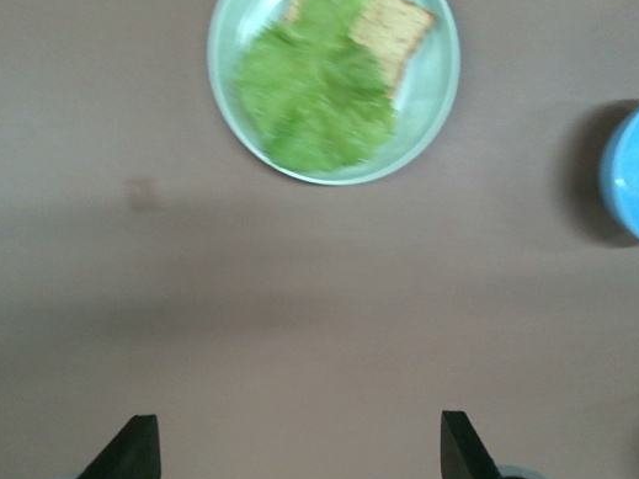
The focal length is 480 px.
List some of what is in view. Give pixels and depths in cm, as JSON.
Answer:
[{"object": "green plate", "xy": [427, 100], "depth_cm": 40.3}]

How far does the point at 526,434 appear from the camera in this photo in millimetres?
464

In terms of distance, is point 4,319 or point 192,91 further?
point 4,319

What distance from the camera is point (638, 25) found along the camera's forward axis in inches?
15.96

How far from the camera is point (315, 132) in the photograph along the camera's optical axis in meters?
0.383

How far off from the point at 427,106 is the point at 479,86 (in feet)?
0.169

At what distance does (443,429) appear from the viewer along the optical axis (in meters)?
0.139

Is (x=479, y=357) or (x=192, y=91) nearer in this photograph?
(x=192, y=91)

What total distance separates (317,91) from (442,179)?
5.33 inches

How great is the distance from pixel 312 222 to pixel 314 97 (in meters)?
0.107

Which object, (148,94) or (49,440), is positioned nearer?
(148,94)

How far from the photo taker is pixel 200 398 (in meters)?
0.448

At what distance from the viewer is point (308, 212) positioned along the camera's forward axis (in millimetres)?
423

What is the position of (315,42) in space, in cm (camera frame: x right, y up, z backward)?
(-0.3, 15.3, -37.0)

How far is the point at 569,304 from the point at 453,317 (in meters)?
0.112

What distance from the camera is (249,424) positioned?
0.454 metres

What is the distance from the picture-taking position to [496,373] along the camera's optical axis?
45.3cm

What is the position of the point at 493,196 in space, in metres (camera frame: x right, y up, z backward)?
(0.157, 0.039, -0.426)
